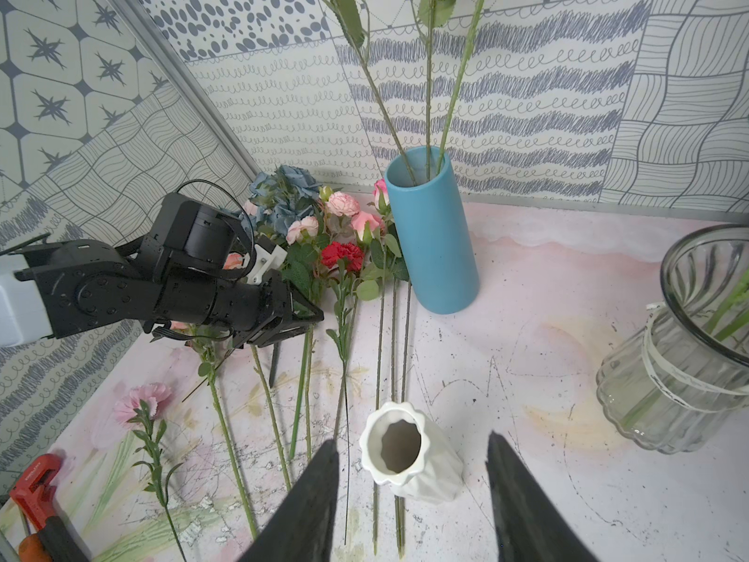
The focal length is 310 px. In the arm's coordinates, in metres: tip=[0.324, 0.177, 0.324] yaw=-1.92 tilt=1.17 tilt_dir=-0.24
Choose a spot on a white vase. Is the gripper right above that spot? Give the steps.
White vase: pixel (392, 457)
Going straight down, the gripper lands at: (481, 525)
Offset right in the image ~ -0.053 m
Offset up in the image ~ 0.031 m
Image right, in the arm's axes = (cos(yaw), sin(yaw)) = (cos(-1.92), sin(-1.92)) = (-0.342, -0.940)
Image up, in the arm's axes = (-sin(yaw), cos(yaw)) = (0.940, -0.342)
Move = offset right * image right + offset up * image up = -0.053 * (-0.342, -0.940) + 0.031 * (0.940, -0.342) = (0.047, 0.039) m
Goal = tip + move = (0.324, 0.177) + (0.047, 0.039) = (0.371, 0.216) m
Distance to move = sqrt(0.047**2 + 0.039**2) = 0.061 m
Lined up (within 0.02 m)? 0.061 >= 0.02, so no
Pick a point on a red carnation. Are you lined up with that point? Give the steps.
Red carnation: pixel (336, 250)
Going straight down, the gripper lands at: (481, 525)
Offset right in the image ~ -0.180 m
Offset up in the image ~ 0.328 m
Image right, in the arm's axes = (cos(yaw), sin(yaw)) = (cos(-1.92), sin(-1.92)) = (-0.342, -0.940)
Image up, in the arm's axes = (-sin(yaw), cos(yaw)) = (0.940, -0.342)
Move = offset right * image right + offset up * image up = -0.180 * (-0.342, -0.940) + 0.328 * (0.940, -0.342) = (0.370, 0.057) m
Goal = tip + move = (0.324, 0.177) + (0.370, 0.057) = (0.694, 0.234) m
Distance to move = sqrt(0.370**2 + 0.057**2) = 0.374 m
Lined up (within 0.02 m)? 0.374 >= 0.02, so no
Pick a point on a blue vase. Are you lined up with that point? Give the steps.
Blue vase: pixel (427, 207)
Going straight down, the gripper lands at: (481, 525)
Offset right in the image ~ -0.009 m
Offset up in the image ~ 0.233 m
Image right, in the arm's axes = (cos(yaw), sin(yaw)) = (cos(-1.92), sin(-1.92)) = (-0.342, -0.940)
Image up, in the arm's axes = (-sin(yaw), cos(yaw)) = (0.940, -0.342)
Move = offset right * image right + offset up * image up = -0.009 * (-0.342, -0.940) + 0.233 * (0.940, -0.342) = (0.222, -0.071) m
Goal = tip + move = (0.324, 0.177) + (0.222, -0.071) = (0.546, 0.106) m
Distance to move = sqrt(0.222**2 + (-0.071)**2) = 0.233 m
Lined up (within 0.02 m)? 0.233 >= 0.02, so no
